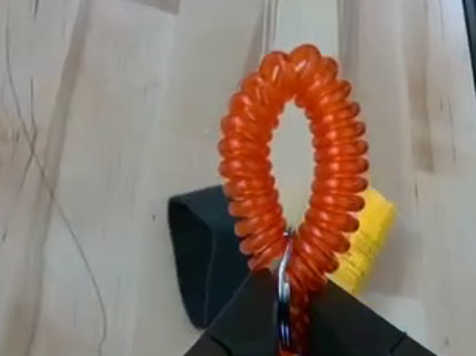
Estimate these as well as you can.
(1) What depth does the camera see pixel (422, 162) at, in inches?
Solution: 10.5
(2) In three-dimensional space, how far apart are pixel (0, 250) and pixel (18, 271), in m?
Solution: 0.010
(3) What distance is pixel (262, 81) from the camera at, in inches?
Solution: 4.0
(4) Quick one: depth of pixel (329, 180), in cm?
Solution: 9.8
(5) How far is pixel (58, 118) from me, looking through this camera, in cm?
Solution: 20.3
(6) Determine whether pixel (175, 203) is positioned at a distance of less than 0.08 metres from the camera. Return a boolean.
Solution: False
